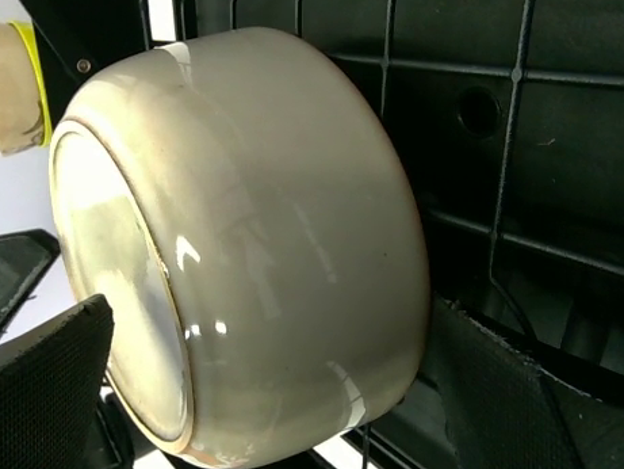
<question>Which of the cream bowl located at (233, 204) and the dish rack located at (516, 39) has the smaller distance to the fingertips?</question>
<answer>the cream bowl</answer>
